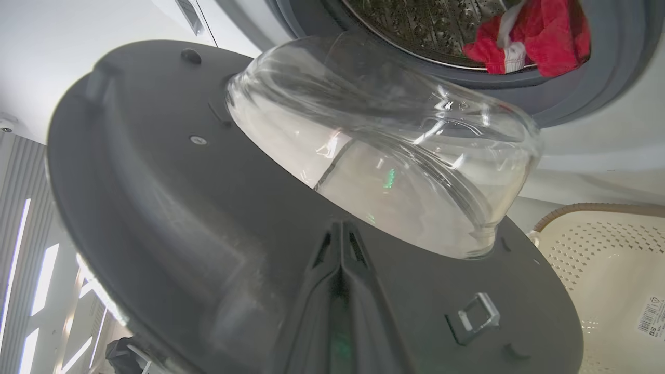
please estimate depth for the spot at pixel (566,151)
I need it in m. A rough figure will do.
0.30 m
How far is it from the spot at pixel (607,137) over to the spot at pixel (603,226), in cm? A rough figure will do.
20 cm
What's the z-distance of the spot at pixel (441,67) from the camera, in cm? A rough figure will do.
38 cm
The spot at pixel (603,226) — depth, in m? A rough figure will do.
0.36 m
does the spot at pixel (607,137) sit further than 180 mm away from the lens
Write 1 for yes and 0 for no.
1
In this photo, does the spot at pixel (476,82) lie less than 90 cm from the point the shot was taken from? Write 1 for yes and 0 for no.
1
